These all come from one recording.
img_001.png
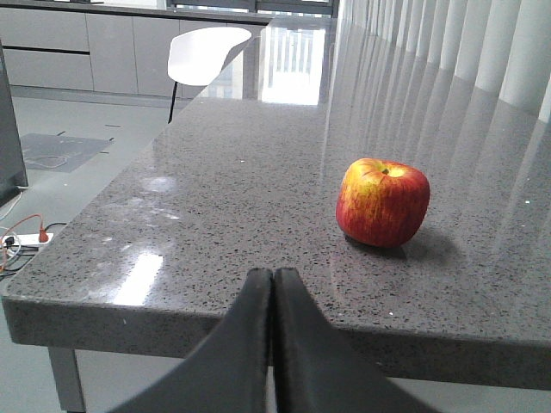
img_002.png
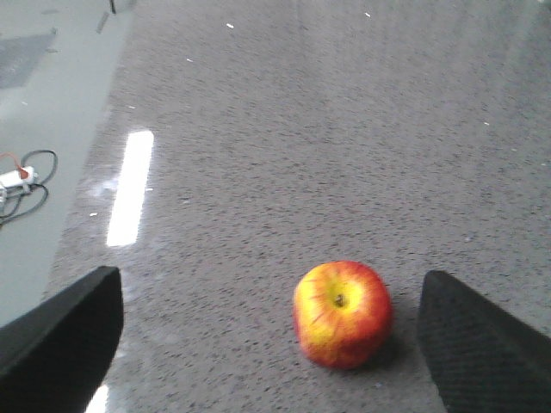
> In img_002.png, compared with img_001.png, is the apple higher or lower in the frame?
Lower
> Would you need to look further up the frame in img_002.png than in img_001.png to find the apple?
No
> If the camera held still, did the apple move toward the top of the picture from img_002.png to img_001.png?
Yes
